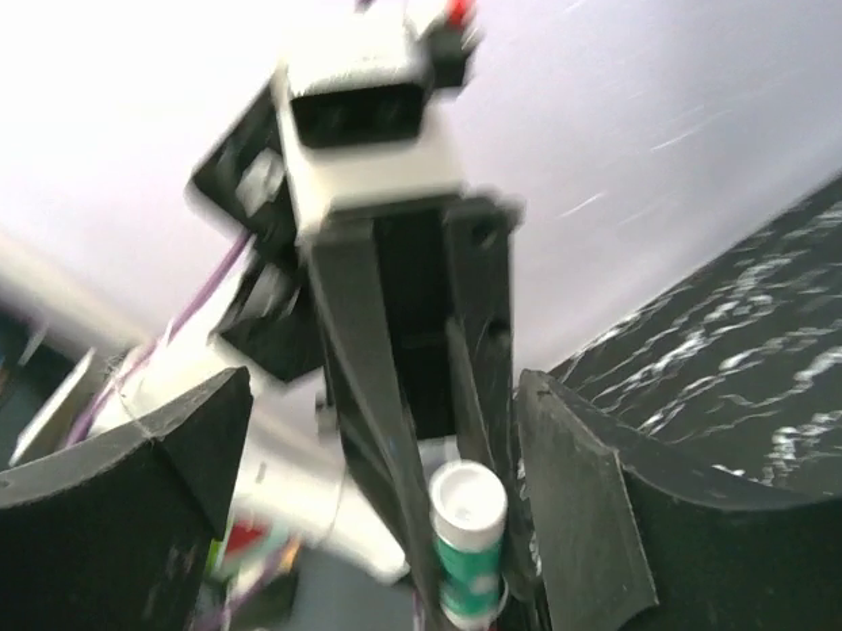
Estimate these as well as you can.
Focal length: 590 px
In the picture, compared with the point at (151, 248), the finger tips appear lower.
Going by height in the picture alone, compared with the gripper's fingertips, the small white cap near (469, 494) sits lower.
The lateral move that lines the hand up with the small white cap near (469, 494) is 2.3 centimeters right.
